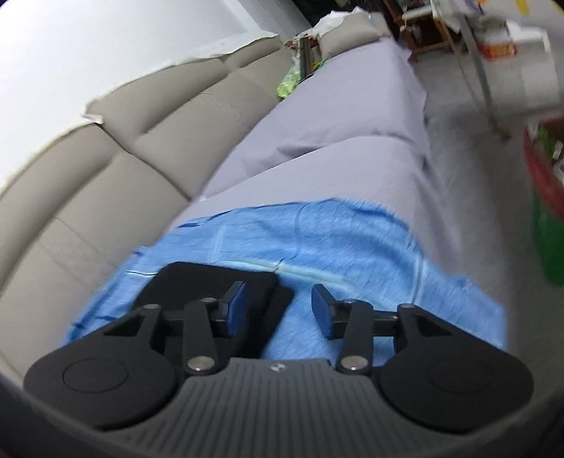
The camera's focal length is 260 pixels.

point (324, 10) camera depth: 283.0 centimetres
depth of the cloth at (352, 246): 19.6 centimetres
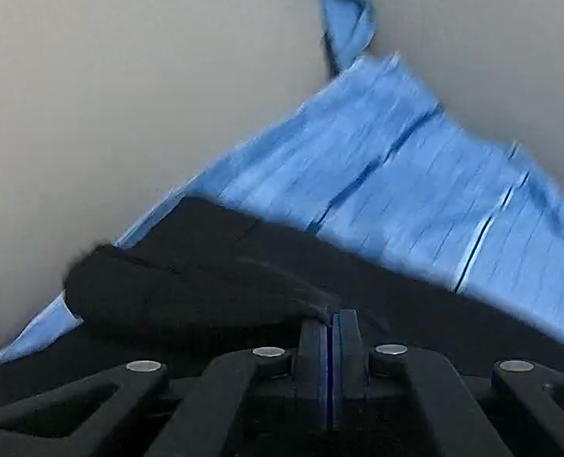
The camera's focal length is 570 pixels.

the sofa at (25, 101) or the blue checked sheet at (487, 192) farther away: the blue checked sheet
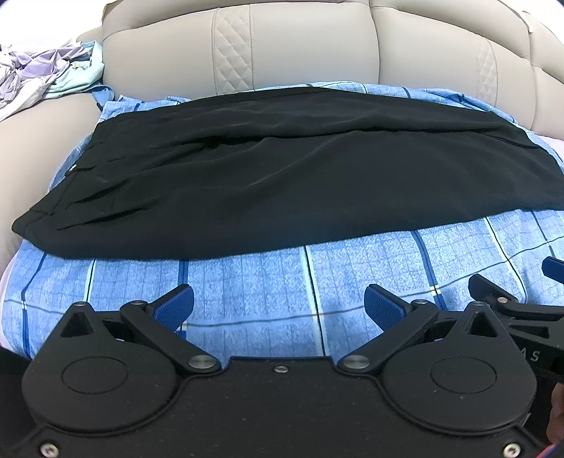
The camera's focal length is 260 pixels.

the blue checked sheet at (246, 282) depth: 19.7 centimetres
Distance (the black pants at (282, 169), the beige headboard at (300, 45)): 39.0 centimetres
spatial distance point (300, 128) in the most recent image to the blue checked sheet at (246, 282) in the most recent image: 20.2 centimetres
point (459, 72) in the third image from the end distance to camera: 118.4 centimetres
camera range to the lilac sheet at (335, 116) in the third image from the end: 48.9 centimetres
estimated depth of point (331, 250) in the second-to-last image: 33.2 centimetres
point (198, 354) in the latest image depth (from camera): 6.3 centimetres
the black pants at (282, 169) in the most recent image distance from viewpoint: 25.4 centimetres
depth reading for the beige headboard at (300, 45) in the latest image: 46.7 centimetres
